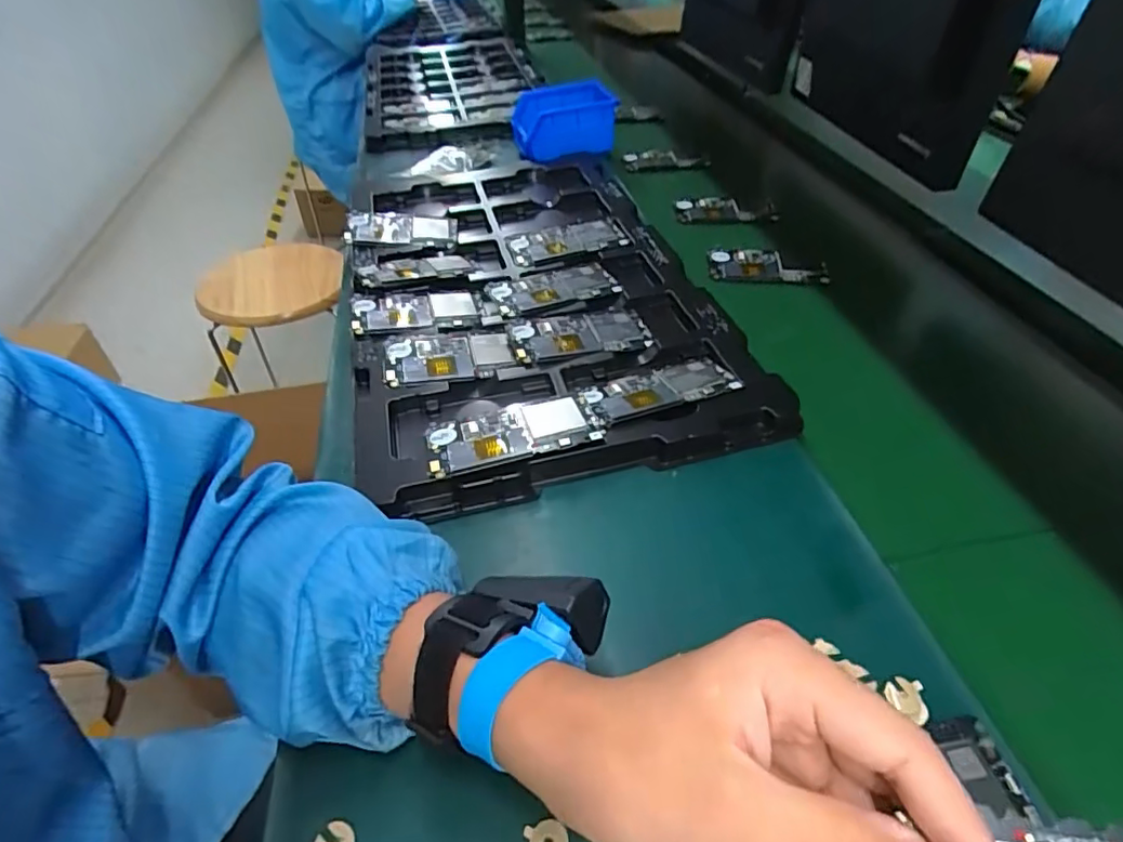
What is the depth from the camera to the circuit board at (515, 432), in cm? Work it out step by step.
Opposite edges: (430, 458), (601, 419)
Real span across the line of sight ≈ 12.8 cm
Apparent span = √((601 - 430)² + (458 - 419)²) = 175 px
Focal length ≈ 610 px
Depth = focal length × real span / apparent span = 610 × 12.8 / 175 = 44.6 cm
